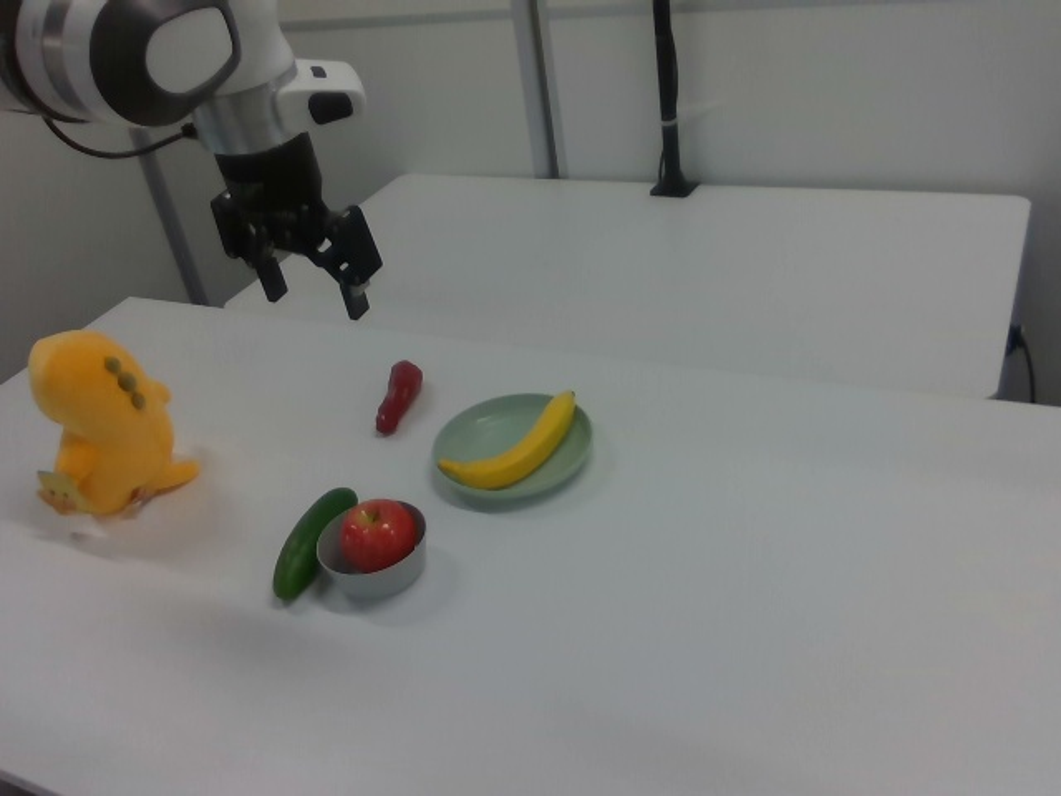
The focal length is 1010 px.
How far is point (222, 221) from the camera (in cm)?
86.6
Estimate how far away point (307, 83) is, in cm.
75.5
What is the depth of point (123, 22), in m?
0.62
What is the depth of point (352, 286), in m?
0.85
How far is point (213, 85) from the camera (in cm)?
68.5
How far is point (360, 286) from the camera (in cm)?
86.0
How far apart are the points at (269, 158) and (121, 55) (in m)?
0.16
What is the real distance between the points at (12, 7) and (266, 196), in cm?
21.0
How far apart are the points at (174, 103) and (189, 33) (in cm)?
4.5
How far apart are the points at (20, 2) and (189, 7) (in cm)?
11.2
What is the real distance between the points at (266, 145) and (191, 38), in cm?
11.4
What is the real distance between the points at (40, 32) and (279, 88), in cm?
16.3
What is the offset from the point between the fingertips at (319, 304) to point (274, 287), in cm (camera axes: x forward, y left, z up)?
0.9, 4.2, 1.6
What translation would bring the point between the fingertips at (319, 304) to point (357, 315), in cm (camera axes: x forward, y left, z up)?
-2.8, -3.9, -1.3
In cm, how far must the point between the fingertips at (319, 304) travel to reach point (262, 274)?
5.5
